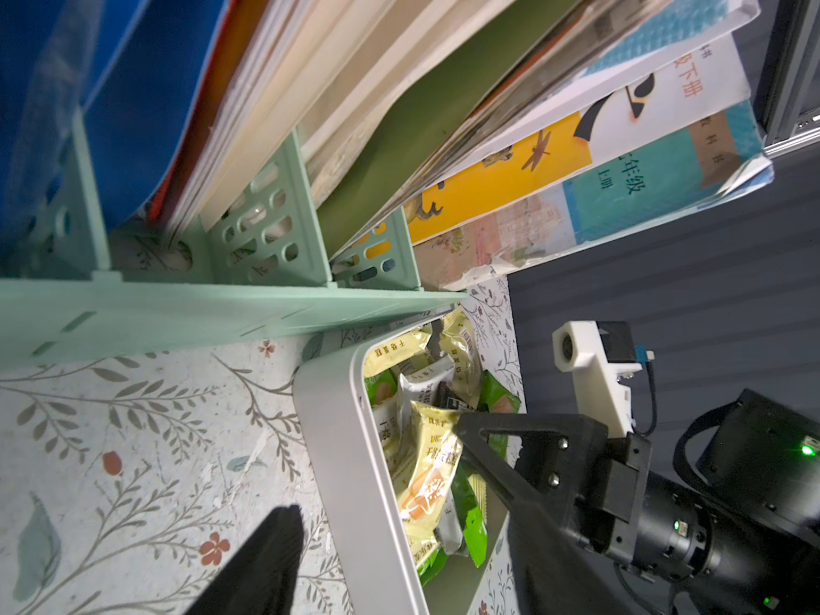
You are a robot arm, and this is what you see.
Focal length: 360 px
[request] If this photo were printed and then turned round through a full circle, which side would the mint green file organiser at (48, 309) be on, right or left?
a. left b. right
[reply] a
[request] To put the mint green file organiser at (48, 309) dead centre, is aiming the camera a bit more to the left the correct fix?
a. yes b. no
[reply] a
